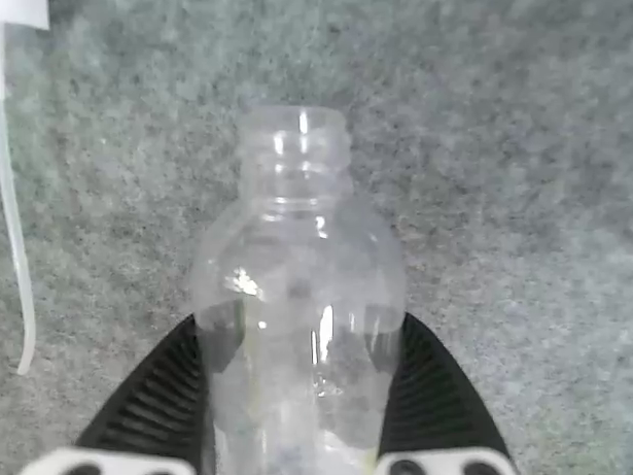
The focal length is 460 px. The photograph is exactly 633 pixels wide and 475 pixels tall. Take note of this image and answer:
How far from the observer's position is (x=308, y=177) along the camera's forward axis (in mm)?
119

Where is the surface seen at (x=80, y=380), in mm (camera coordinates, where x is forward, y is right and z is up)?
(164, -82, -50)

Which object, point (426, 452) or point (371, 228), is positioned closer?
point (426, 452)

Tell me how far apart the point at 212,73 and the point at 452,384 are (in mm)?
96

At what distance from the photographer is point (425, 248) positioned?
14.3 centimetres

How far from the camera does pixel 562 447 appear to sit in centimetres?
17.7

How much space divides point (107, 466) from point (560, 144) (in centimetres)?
13.2

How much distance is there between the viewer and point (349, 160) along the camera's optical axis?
0.13 metres

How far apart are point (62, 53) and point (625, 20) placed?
5.69 inches

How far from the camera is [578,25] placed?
0.12 meters

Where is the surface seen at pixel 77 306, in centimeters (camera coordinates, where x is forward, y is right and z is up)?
(15.2, -7.7, -2.2)

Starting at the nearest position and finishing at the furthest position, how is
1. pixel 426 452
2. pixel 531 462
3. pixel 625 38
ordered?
pixel 426 452, pixel 625 38, pixel 531 462

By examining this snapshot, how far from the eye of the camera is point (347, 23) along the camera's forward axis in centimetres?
11.8

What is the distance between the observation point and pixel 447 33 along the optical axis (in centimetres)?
11.9

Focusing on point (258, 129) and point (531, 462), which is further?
point (531, 462)

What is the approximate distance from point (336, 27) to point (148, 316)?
0.10 metres

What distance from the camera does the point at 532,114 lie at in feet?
0.42

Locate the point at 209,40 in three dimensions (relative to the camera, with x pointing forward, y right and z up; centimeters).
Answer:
(11.9, -2.7, 5.0)

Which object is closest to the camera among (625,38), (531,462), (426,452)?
(426,452)

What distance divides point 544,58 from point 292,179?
0.07 m

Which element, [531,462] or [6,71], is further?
[531,462]

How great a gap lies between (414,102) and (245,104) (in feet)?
0.15

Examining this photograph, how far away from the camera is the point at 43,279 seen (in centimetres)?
14.8
